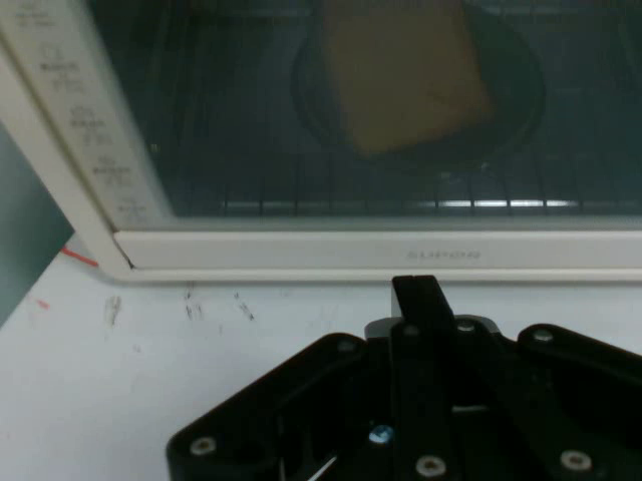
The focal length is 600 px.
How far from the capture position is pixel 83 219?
34.7 centimetres

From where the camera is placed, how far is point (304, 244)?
0.368 meters

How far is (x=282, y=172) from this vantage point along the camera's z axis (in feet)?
1.111

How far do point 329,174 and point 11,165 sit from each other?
10.35 inches

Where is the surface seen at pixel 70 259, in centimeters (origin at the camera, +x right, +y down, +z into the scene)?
(-17.5, 1.4, 42.7)

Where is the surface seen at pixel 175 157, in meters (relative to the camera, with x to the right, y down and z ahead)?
(-0.079, -0.044, 0.327)

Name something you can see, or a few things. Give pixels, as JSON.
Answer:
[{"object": "toast slice", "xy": [405, 70]}, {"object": "dark dish", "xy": [511, 110]}]

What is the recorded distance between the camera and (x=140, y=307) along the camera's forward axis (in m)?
0.404

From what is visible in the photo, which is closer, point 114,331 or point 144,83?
point 144,83

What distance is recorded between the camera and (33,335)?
39.5cm

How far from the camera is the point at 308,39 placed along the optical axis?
0.270m

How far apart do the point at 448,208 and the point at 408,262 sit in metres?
0.044

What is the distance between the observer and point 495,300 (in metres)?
0.404

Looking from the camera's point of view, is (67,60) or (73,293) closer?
(67,60)

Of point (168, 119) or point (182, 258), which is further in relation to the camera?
point (182, 258)

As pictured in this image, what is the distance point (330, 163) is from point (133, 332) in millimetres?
173

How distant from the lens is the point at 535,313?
399 mm

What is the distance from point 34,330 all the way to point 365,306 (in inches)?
8.49
